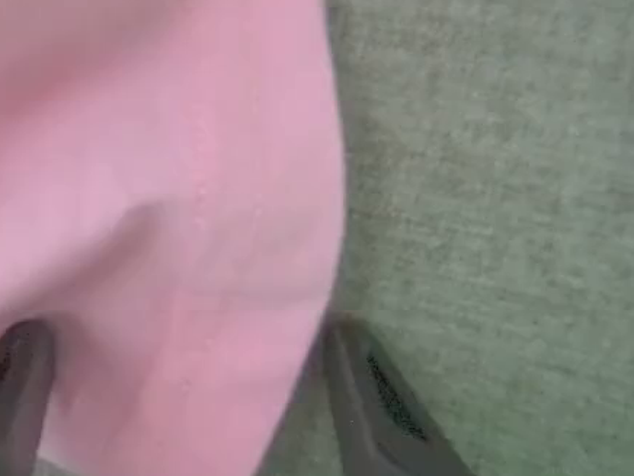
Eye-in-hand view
pixel 626,115 observed depth (millimeters)	95
pixel 108,203 / pixel 388,189 distance (millimeters)	39
pixel 285,360 depth (millimeters)	100
estimated depth of pixel 388,189 (millimeters)	97
pixel 214,137 observed depth (millimeters)	100
distance from pixel 214,137 to pixel 626,115 (millimeters)	51
